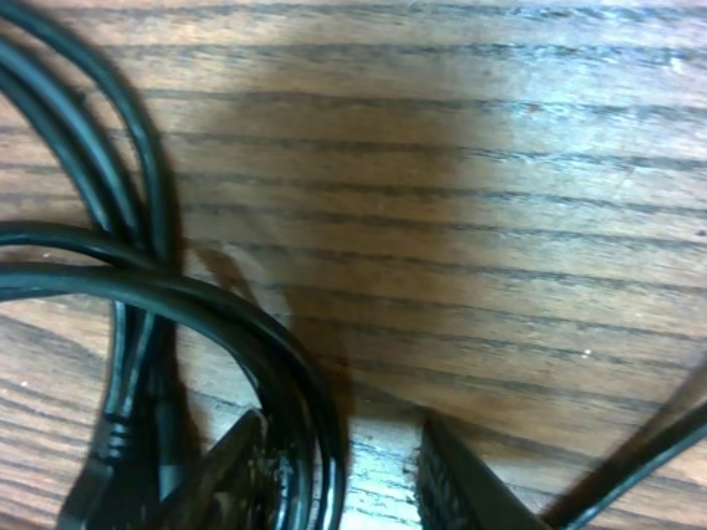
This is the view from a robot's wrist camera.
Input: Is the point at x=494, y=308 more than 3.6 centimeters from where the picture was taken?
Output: yep
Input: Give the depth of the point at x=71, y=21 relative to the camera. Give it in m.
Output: around 0.087 meters
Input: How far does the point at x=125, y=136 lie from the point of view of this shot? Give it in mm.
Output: around 91 millimeters
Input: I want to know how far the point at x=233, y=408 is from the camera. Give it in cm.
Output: around 10.1 centimeters
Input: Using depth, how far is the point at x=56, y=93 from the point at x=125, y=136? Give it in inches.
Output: around 0.6 inches
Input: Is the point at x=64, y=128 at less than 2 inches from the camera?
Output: nope
